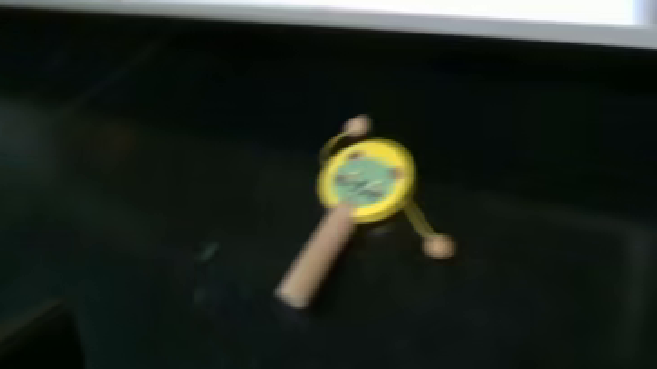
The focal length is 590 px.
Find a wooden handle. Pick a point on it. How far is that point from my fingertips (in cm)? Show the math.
Where the fingertips would meet: pixel (366, 316), depth ≈ 9.9 cm
Wooden handle: pixel (304, 275), depth ≈ 30.0 cm
Forward = object depth - fingertip depth = 30.0 - 9.9 = 20.1 cm
Right of the fingertips ≈ -3.0 cm
Down from the fingertips ≈ 4.1 cm
Straight-line distance = √(forward² + right² + down²) = √(20.1² + (-3.0)² + 4.1²) = 20.7 cm
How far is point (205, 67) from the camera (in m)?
0.450
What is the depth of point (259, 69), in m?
0.428
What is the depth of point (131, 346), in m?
0.326
